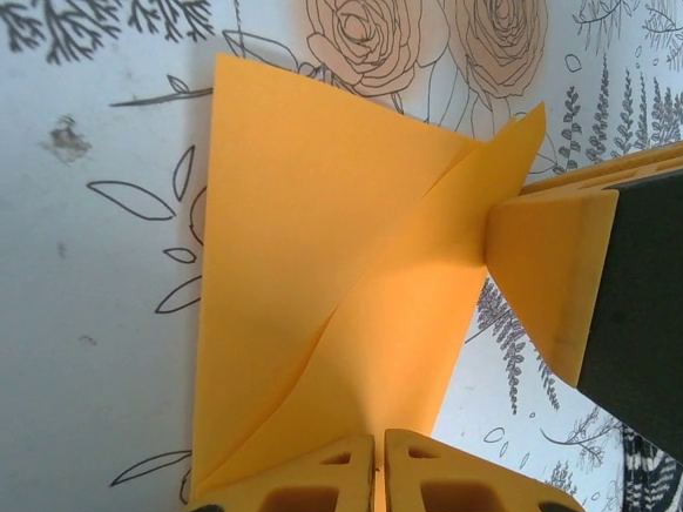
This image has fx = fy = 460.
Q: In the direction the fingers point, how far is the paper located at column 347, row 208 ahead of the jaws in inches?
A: Approx. 0.4 inches.
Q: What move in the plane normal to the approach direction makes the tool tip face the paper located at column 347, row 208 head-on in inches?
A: 0.2 inches left / 1.9 inches up.
